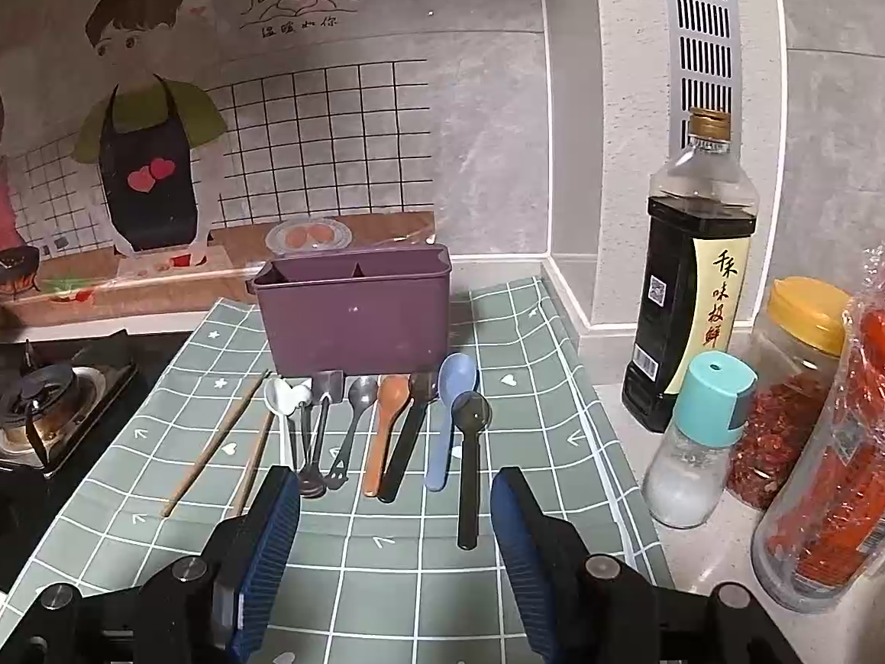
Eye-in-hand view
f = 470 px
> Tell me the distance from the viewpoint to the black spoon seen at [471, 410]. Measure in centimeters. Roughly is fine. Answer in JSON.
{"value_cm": 40}
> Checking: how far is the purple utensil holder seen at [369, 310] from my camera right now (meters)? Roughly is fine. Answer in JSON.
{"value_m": 0.44}
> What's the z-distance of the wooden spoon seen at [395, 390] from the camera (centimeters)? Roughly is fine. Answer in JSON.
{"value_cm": 44}
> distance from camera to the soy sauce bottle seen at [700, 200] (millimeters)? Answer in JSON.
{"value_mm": 262}
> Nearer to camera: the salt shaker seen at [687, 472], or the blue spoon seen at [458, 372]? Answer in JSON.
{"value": "salt shaker"}
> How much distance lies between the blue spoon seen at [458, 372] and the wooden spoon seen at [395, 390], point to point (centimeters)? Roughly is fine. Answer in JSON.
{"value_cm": 6}
